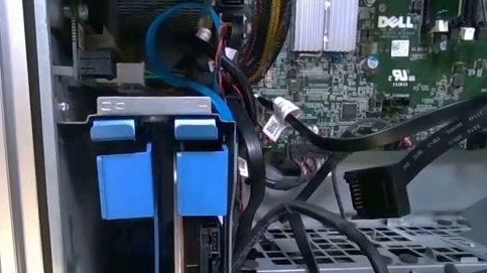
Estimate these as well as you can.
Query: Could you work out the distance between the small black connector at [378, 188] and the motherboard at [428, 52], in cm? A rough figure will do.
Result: 24 centimetres
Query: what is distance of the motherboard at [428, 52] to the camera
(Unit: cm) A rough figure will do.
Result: 29 centimetres
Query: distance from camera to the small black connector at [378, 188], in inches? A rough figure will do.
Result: 4 inches
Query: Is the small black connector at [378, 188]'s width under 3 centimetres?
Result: Yes
